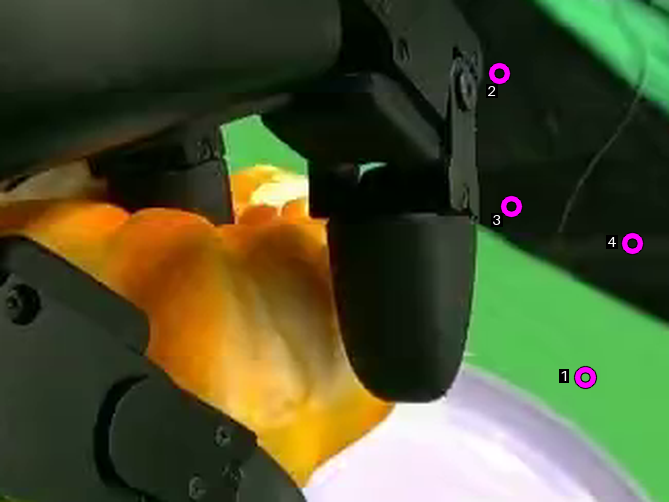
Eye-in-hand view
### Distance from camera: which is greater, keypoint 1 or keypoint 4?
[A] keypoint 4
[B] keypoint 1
A

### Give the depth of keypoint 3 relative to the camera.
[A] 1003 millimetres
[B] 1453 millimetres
A

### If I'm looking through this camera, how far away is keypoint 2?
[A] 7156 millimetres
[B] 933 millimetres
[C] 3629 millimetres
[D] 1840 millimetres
B

